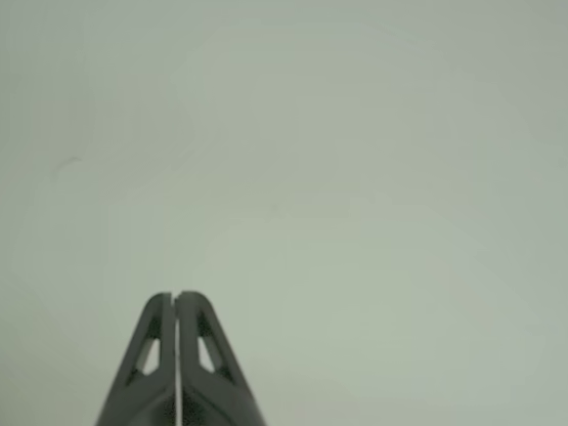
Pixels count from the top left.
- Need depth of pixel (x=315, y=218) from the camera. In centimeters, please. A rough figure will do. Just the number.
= 62
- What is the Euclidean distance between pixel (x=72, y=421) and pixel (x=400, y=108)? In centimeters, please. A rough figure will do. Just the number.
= 62
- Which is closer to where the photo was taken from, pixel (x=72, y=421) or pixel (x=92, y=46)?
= pixel (x=92, y=46)
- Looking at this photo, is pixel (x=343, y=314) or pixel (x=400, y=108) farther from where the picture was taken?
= pixel (x=343, y=314)
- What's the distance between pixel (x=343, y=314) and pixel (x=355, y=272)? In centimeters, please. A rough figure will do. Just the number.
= 6
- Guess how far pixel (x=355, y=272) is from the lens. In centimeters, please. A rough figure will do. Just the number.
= 66
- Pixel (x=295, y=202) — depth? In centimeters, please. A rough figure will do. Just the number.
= 61
